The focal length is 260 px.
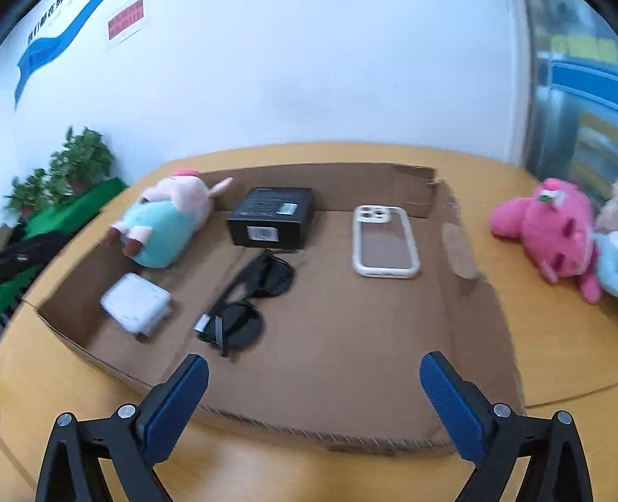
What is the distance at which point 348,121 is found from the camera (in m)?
0.75

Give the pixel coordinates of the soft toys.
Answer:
(558,230)

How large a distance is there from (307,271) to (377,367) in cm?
14.0

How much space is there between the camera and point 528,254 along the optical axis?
293mm

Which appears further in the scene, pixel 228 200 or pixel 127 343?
pixel 228 200

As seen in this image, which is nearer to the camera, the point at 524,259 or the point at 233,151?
the point at 524,259

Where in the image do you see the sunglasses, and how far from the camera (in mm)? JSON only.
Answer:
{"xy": [245, 299], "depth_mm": 271}

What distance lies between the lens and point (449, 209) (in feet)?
0.90

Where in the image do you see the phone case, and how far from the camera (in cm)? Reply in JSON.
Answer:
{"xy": [384, 241], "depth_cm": 31.8}

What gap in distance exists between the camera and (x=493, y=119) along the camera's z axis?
0.61 metres

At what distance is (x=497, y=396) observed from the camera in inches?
4.31

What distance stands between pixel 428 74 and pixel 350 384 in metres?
0.83

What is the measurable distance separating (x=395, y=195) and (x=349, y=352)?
0.26 metres

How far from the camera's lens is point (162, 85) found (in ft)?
2.41

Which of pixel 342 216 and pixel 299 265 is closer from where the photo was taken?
pixel 299 265

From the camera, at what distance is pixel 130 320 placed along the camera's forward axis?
0.747 ft

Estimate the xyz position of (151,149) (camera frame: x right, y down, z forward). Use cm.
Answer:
(-67.2, -45.4, 91.8)

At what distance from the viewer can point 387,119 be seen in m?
0.72

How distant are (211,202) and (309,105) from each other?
0.54 metres

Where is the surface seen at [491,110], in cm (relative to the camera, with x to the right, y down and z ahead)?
(57.3, -47.5, 59.7)
